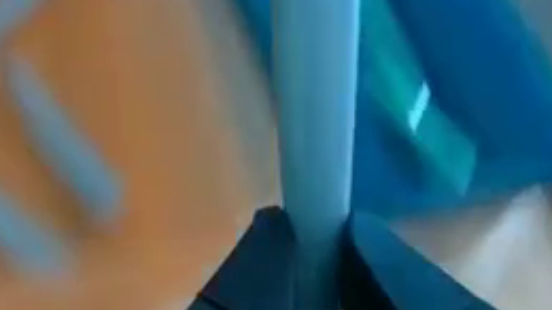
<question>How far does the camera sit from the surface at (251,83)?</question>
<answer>Roughly 424 millimeters.</answer>
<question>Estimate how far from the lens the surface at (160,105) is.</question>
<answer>Roughly 367 millimeters.</answer>
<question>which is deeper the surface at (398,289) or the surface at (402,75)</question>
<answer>The surface at (402,75).</answer>
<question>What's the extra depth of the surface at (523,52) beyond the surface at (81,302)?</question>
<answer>Roughly 181 millimeters.</answer>
